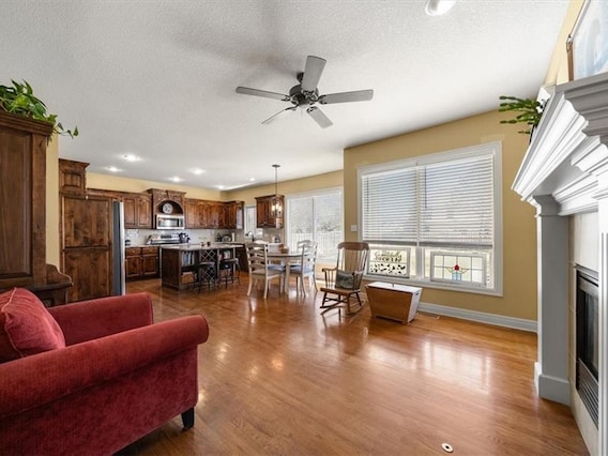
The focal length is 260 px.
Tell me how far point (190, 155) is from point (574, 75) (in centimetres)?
504

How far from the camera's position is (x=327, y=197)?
6.61 meters

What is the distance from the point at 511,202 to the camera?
3218 millimetres

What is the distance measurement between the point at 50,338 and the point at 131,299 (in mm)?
897

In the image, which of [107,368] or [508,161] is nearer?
[107,368]

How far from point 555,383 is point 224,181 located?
287 inches

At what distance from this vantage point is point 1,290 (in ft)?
4.94

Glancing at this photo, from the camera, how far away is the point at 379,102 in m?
2.99

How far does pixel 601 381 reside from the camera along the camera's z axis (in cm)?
92

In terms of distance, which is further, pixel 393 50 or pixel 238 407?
pixel 393 50

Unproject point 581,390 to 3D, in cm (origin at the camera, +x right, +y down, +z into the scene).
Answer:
(163, 95, 158)

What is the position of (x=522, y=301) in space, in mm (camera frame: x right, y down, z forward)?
(2582, 868, 3160)

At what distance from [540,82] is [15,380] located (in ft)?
13.7

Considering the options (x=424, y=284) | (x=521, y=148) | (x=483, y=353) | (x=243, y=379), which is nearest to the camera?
(x=243, y=379)

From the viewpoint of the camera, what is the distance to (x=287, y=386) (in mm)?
2009

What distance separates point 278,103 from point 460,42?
1765 mm

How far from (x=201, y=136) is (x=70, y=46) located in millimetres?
1984

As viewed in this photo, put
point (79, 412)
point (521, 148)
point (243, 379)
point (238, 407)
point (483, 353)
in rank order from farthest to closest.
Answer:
point (521, 148), point (483, 353), point (243, 379), point (238, 407), point (79, 412)

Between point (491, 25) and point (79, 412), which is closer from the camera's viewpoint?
point (79, 412)

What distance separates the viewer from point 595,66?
1.32 m

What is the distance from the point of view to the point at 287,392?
1942 millimetres

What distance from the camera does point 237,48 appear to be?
2.08m

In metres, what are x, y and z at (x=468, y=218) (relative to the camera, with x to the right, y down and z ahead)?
(2.18, -0.12, 3.54)
